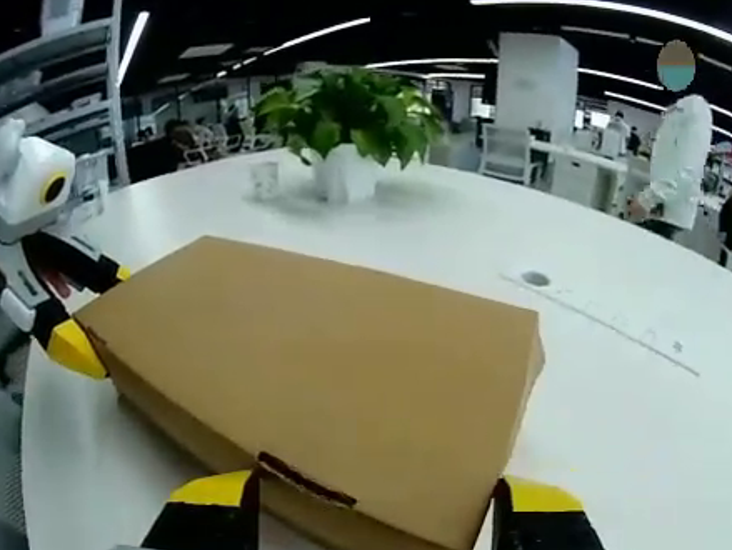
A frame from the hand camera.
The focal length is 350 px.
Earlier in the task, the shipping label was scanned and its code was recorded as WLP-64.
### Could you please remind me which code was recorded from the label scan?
WLP-64

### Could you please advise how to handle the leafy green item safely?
Hold it by its white pot, keeping it upright.

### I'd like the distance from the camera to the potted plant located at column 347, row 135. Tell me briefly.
Roughly 62.2 cm.

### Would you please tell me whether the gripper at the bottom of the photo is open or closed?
Open, with its jaws spread apart.

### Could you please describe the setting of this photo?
It is an open office with desks, chairs and bright strip lights on a dark ceiling.

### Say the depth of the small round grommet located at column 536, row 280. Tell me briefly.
Roughly 42.9 cm.

